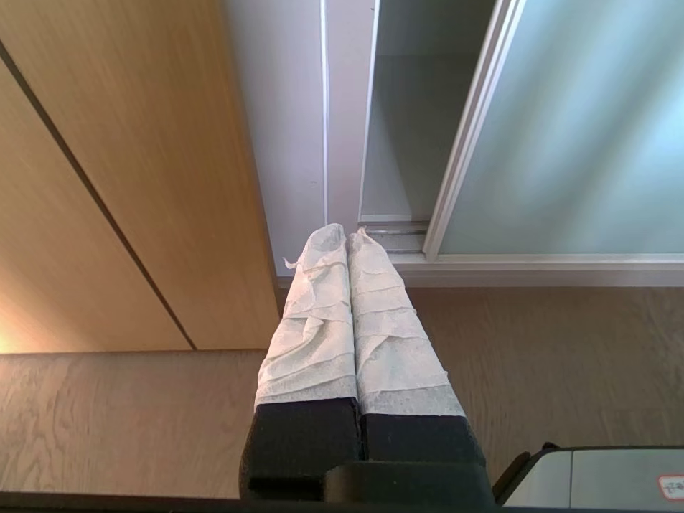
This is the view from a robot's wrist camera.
1. Who's farther from the camera here, point (683, 366) or point (626, 465)?
point (683, 366)
2. Please determine whether point (37, 89) is closer to the camera than point (131, 304).
yes
3. How far off is point (547, 221) from whoever took this picture (m)? Leave out the unit.
0.77
4. Figure out whether point (8, 212) or point (497, 195) is nearer the camera.
point (8, 212)
5. What's the spatial distance between point (497, 195) and point (683, 366) (m)? Leave out the unit.
0.45
